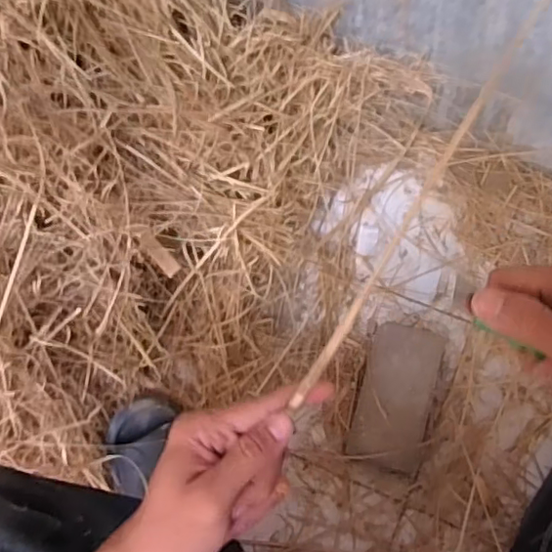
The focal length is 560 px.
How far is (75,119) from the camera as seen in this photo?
0.743 metres

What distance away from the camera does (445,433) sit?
79.7 cm

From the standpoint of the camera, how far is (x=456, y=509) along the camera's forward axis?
2.506 ft

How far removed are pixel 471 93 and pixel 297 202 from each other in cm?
31.5

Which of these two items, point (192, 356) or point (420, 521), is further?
point (192, 356)

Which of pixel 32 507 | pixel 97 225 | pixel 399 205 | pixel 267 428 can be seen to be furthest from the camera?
pixel 399 205

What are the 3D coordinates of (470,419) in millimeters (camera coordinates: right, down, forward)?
(290, 214, 782)

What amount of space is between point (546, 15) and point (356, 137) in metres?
0.350

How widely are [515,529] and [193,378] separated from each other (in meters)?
0.543

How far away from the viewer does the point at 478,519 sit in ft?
2.477

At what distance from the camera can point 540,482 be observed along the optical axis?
2.466 ft

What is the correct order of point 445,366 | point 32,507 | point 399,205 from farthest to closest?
point 399,205
point 445,366
point 32,507

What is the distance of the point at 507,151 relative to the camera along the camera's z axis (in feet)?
2.994

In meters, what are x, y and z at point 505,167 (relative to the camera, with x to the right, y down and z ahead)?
(0.393, -0.184, 0.920)

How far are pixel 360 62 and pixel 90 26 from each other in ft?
1.209

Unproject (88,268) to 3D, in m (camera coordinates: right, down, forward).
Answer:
(-0.225, -0.006, 0.745)

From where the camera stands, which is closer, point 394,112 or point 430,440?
point 430,440

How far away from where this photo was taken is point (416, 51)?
82.2 cm

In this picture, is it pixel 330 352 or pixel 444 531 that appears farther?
pixel 444 531

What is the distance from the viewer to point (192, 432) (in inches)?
13.39

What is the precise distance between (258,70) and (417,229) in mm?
347

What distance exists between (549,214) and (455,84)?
254 mm

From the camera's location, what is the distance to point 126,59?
0.808 meters
